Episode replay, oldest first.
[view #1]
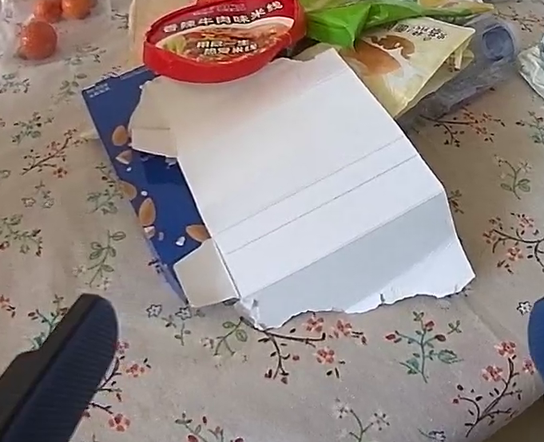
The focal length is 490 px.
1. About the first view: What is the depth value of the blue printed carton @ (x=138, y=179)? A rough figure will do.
30 centimeters
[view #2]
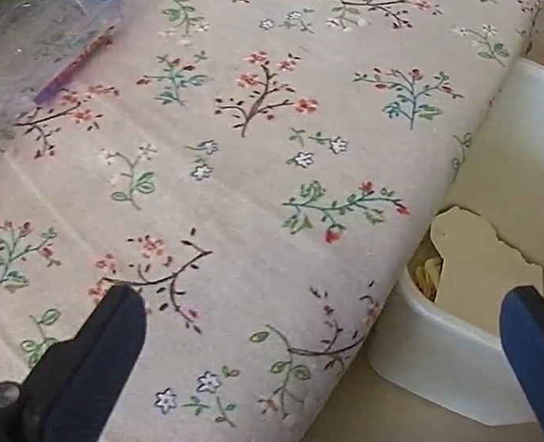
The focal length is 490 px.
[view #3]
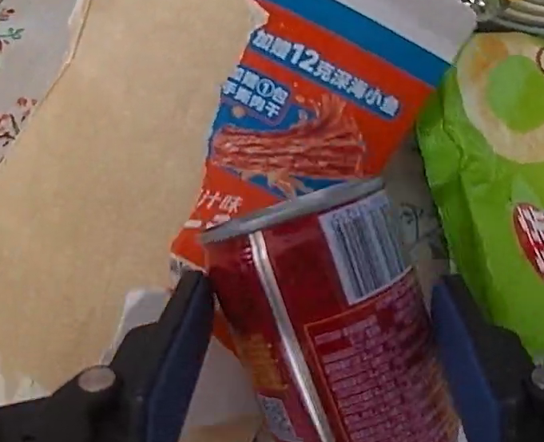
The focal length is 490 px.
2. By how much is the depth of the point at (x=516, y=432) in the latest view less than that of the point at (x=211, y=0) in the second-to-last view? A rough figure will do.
22 centimeters
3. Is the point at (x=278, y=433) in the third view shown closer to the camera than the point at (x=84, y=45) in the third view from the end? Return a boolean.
True
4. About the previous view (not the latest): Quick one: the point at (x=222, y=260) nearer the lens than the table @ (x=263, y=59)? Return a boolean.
True
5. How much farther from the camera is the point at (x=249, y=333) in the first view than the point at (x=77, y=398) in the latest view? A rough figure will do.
19 centimeters
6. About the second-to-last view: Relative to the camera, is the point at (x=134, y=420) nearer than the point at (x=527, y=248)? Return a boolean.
True
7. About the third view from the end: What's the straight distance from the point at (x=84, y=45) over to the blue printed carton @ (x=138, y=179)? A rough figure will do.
25 centimeters
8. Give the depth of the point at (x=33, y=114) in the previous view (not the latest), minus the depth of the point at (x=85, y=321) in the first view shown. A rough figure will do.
15 centimeters
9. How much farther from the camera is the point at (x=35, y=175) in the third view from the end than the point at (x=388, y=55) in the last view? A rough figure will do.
21 centimeters
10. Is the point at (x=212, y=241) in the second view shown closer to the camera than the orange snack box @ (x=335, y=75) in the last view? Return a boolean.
False
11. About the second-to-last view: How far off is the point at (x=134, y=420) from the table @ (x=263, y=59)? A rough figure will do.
19 centimeters
